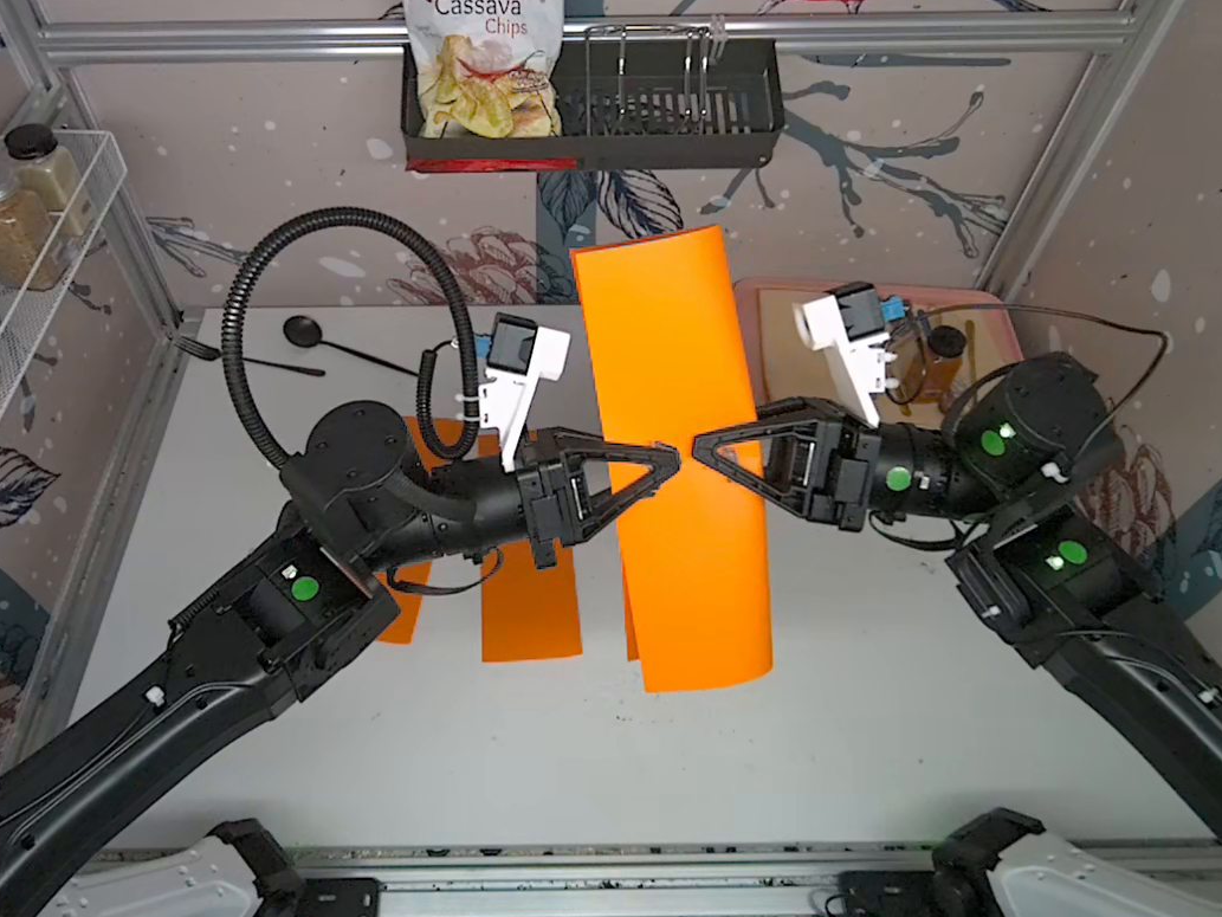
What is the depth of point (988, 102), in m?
1.067
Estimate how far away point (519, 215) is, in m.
1.182
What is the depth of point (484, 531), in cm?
52.4
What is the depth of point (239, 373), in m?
0.430
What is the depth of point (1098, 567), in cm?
50.4
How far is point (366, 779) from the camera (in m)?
0.858
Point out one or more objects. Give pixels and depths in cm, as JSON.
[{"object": "black spoon", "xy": [301, 331], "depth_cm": 118.9}, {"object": "black fork", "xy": [200, 349], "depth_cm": 120.0}, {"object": "tan spice jar", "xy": [44, 166], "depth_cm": 81.5}, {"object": "left black corrugated cable", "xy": [232, 294], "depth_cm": 42.0}, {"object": "brown spice jar", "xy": [12, 230], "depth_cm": 76.3}, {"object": "small amber bottle", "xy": [945, 343], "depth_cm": 107.7}]
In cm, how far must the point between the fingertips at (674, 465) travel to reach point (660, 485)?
1.6
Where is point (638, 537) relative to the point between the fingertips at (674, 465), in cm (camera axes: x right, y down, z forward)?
-2.2, 4.8, 1.1
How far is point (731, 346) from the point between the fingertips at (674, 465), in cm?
8.4
